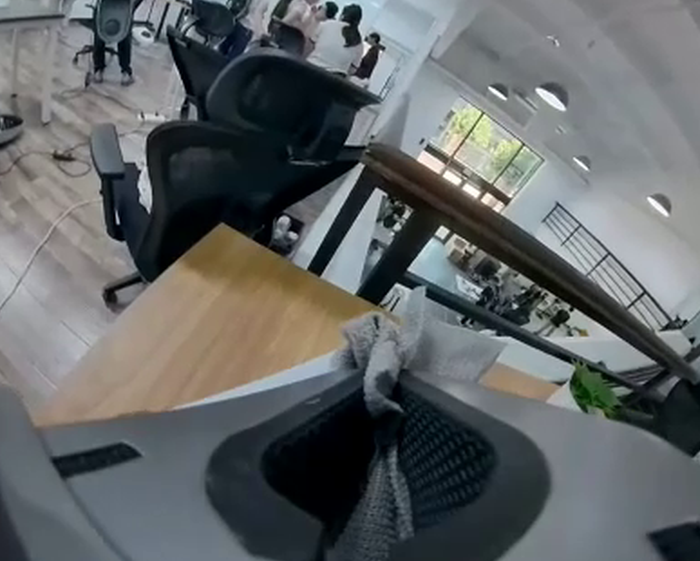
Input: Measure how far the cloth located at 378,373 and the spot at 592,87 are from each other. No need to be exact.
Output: 5.93 m
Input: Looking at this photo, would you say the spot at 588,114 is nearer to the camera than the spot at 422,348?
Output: no
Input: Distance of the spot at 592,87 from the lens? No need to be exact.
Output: 2.87 m
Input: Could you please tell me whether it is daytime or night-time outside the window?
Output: Daytime
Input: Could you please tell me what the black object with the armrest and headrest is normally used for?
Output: Sitting on
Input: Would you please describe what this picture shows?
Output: A tilted view of a bright office shows a knotted grey cloth in front of a wooden surface, with a black mesh office chair, a railing, hanging lamps, a window and several people in the background.
